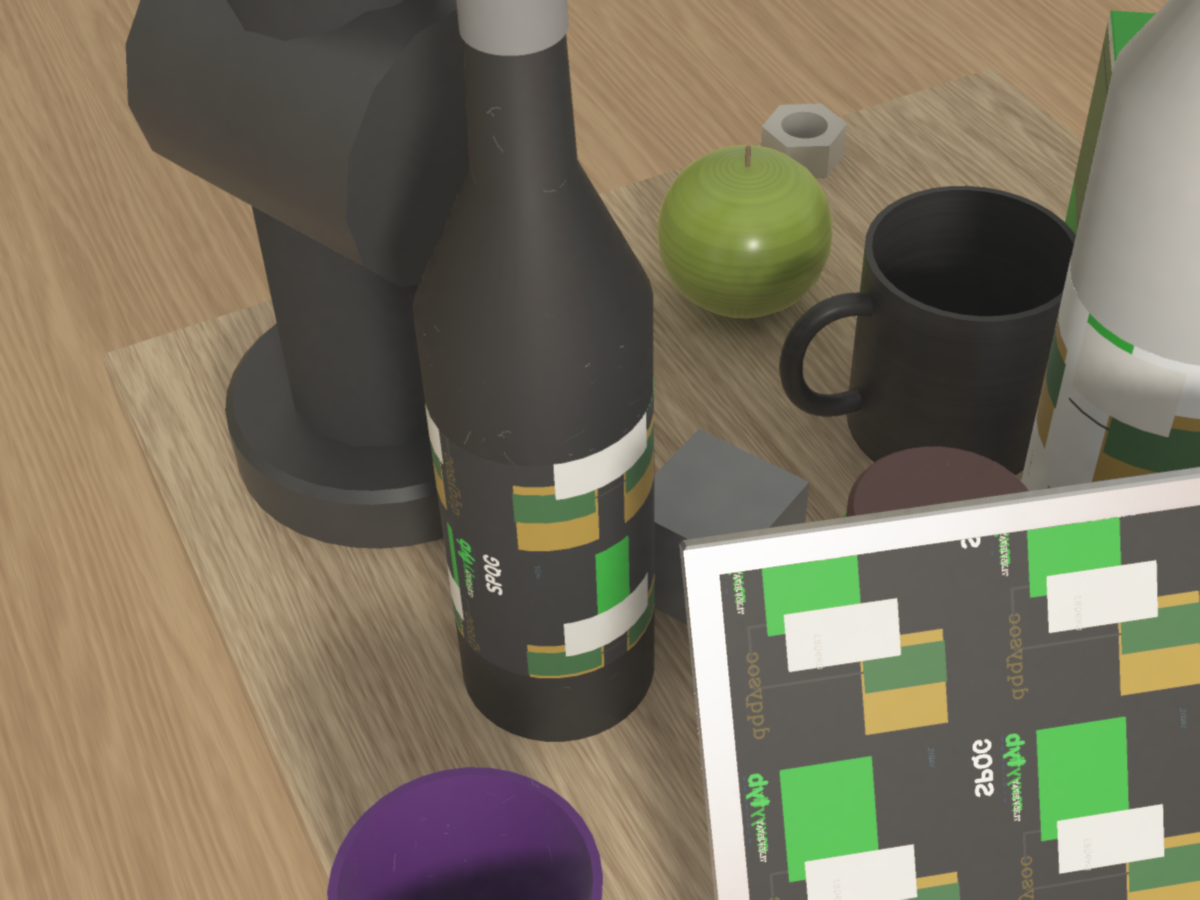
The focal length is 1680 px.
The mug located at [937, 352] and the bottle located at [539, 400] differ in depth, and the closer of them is the bottle.
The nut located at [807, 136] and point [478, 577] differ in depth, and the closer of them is point [478, 577].
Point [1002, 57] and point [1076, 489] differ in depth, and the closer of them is point [1076, 489].
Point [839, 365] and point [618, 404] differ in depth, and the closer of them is point [618, 404].
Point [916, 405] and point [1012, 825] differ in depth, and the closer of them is point [1012, 825].
